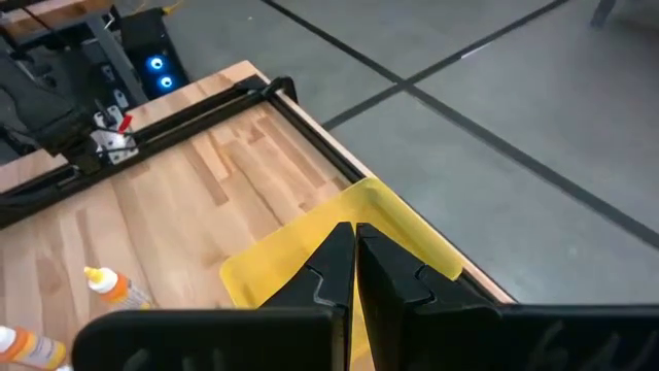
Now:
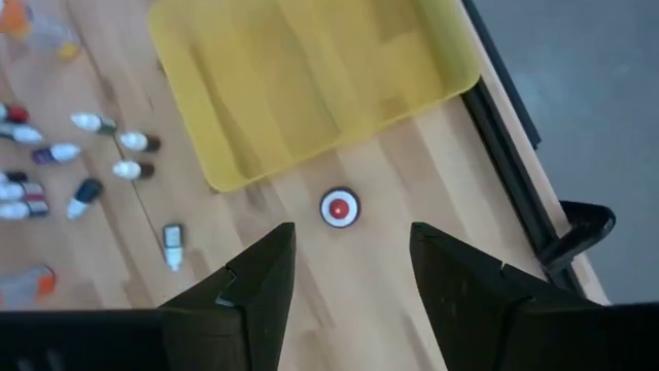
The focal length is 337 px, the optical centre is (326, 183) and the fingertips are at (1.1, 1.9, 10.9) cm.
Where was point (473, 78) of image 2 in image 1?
[458, 270]
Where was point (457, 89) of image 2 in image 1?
[451, 277]
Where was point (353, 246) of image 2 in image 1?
out of view
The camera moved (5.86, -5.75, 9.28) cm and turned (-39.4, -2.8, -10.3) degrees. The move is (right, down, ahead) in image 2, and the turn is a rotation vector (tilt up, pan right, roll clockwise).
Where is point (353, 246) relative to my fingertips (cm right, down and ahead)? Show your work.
Same point in image 1: out of view, so can't triangulate
Depth by eye ≈ 35.1 cm
Right of the camera = (x − centre x) × depth ÷ focal length = (353 − 326) × 35.1 ÷ 337 = 2.8 cm
Down from the camera = (y − centre y) × depth ÷ focal length = (246 − 183) × 35.1 ÷ 337 = 6.6 cm
Offset = (right, down, depth) − fingertips = (2.8, 6.6, 35.1) − (1.1, 1.9, 10.9) = (1.7, 4.7, 24.2) cm
Between the fingers? no
